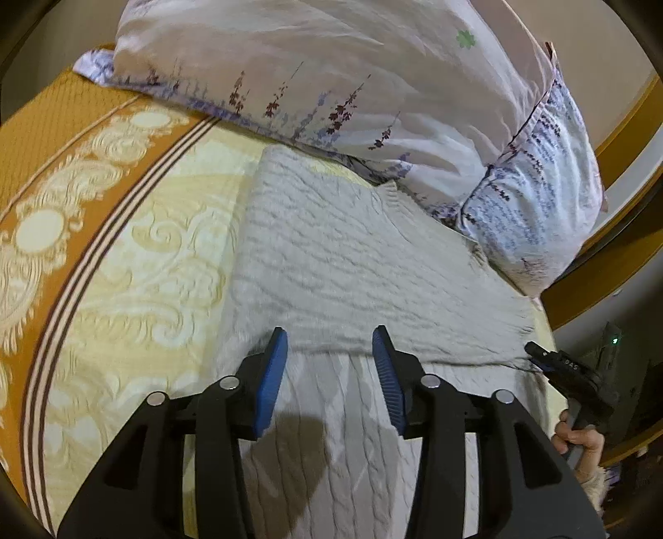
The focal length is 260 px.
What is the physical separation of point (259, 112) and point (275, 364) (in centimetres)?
22.7

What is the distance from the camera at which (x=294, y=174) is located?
0.175 meters

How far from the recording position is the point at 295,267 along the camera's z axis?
14.5cm

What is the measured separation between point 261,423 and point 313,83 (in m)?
0.242

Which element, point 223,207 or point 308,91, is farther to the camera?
point 308,91

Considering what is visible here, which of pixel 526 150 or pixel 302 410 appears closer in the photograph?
pixel 302 410

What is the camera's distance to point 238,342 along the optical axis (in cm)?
10.3

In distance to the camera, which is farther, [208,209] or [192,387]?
[208,209]

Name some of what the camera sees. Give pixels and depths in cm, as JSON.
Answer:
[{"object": "sweater", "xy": [340, 265], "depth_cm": 17.1}, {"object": "bed", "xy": [137, 231], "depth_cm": 11.6}, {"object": "pink pillow", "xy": [314, 54], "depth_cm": 15.9}]

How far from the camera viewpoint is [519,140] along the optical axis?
0.270m

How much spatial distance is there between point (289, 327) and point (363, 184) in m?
0.200

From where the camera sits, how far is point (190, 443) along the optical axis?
77mm

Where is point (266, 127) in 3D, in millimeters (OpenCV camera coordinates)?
(-65, -144, 226)

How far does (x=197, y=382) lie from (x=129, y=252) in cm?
7.9

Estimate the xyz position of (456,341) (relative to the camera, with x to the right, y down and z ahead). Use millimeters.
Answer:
(116, 67, 208)

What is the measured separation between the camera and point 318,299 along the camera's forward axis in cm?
14.7

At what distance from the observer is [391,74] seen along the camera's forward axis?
180 mm

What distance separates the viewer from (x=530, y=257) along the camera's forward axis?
361 mm
